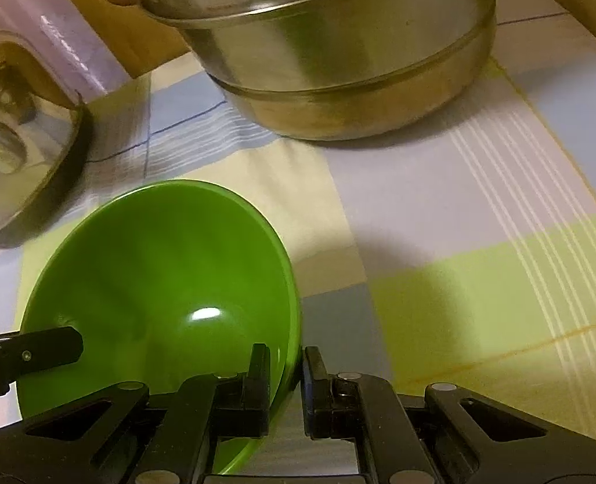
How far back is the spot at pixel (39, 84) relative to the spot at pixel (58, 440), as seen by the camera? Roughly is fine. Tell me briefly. It's 13 inches farther away.
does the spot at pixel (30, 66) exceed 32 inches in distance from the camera no
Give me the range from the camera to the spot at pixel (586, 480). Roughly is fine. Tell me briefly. Close to 2 inches.
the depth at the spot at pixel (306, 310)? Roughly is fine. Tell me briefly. Looks like 11 inches.
